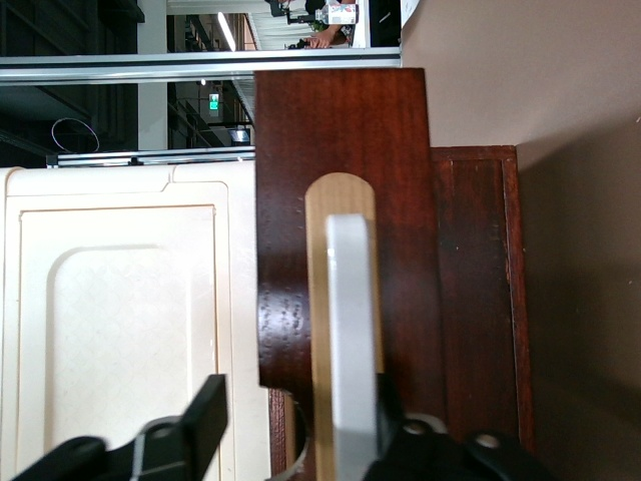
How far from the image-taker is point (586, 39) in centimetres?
22.5

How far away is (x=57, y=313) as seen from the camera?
31.3 centimetres

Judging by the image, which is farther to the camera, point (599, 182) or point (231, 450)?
point (231, 450)

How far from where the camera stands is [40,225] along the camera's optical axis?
0.313m

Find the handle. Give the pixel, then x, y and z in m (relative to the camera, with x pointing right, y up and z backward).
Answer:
[351,302], at (0.009, -0.018, -0.127)

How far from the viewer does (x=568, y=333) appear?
0.250m

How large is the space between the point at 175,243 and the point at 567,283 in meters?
0.286

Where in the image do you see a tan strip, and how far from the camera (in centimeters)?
(321, 302), 15.1 centimeters

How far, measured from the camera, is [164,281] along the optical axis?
1.031ft

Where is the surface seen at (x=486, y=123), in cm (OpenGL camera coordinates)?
(15.2, 11.4, -36.2)

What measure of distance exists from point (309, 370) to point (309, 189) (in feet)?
0.237

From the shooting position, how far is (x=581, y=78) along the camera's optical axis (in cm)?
22.9

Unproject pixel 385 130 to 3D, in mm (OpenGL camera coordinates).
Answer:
(26, 49, -166)

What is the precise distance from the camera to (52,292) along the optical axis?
12.32 inches

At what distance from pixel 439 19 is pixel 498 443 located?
0.524 metres

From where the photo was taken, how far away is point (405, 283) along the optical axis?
161 millimetres

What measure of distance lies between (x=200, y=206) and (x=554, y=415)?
304 millimetres

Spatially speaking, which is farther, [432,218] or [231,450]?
[231,450]

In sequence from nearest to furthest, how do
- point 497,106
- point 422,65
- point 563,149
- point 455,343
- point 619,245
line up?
1. point 619,245
2. point 563,149
3. point 455,343
4. point 497,106
5. point 422,65
